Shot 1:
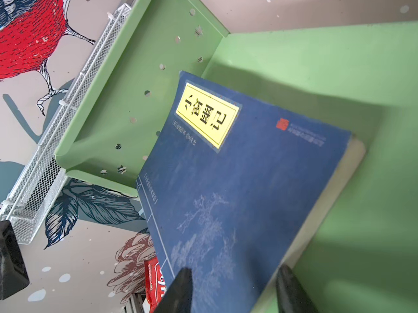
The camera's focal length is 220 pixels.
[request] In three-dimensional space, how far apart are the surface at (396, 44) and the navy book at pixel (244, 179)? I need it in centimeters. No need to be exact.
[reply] approximately 10 centimeters
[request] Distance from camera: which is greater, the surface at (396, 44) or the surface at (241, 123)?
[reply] the surface at (241, 123)
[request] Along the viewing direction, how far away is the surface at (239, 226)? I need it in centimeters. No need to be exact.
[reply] approximately 11 centimeters
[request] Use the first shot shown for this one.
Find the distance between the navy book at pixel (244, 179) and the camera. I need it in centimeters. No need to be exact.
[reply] approximately 12 centimeters
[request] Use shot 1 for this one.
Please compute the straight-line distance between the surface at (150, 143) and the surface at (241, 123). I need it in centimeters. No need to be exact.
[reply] approximately 14 centimeters
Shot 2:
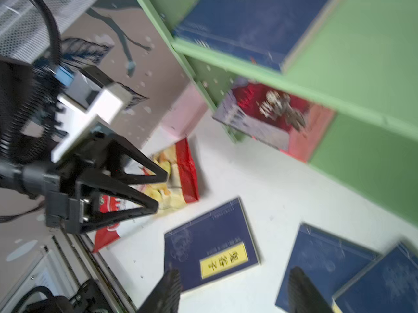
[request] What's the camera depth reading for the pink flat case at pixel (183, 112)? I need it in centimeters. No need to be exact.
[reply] approximately 62 centimeters
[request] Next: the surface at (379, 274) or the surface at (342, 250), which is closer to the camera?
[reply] the surface at (379, 274)
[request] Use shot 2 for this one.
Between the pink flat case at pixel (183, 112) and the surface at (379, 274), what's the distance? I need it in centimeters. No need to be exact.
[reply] approximately 53 centimeters
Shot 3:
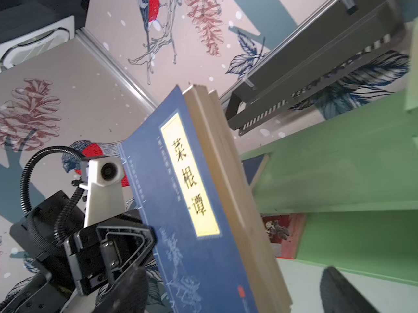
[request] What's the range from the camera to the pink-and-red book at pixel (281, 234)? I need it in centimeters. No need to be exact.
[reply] approximately 49 centimeters
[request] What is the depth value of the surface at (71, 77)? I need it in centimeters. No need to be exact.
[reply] approximately 84 centimeters
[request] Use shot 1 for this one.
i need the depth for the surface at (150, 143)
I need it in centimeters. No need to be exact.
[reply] approximately 25 centimeters
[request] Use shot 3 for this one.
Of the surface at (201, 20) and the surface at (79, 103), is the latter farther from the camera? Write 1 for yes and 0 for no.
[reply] 1
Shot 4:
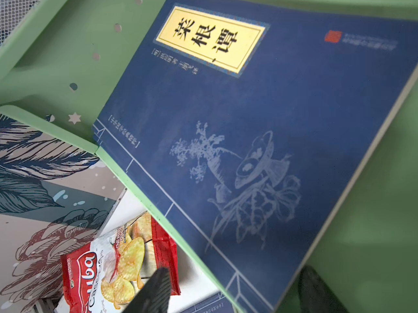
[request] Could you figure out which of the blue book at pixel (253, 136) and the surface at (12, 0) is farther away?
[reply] the surface at (12, 0)
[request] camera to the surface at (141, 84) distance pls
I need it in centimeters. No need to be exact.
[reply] approximately 18 centimeters
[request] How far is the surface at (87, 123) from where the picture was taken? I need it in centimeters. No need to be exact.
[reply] approximately 21 centimeters
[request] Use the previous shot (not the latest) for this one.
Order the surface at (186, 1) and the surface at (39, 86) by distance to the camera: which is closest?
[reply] the surface at (186, 1)
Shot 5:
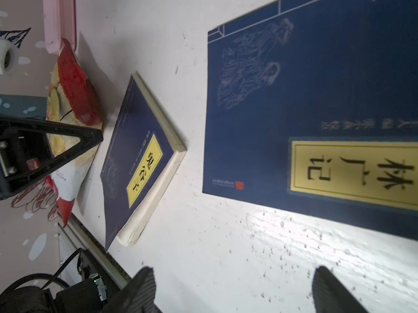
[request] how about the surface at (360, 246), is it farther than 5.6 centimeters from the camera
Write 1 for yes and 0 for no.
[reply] 1
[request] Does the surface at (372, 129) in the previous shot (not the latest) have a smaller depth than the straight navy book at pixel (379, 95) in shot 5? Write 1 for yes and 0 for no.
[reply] 1
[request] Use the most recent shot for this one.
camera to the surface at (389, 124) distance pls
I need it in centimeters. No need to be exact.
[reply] approximately 10 centimeters
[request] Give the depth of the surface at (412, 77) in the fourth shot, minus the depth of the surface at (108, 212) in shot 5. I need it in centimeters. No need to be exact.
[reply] -27 centimeters
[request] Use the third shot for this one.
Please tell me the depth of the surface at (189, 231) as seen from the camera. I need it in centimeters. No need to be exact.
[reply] approximately 19 centimeters
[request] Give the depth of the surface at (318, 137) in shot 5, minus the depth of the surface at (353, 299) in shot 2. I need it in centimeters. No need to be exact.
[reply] -16 centimeters
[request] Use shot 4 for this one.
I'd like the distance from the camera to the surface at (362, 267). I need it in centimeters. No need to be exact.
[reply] approximately 8 centimeters
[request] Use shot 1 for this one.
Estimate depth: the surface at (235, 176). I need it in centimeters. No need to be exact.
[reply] approximately 13 centimeters
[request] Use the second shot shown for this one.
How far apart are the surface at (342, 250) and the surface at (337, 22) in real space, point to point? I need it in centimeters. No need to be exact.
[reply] approximately 31 centimeters
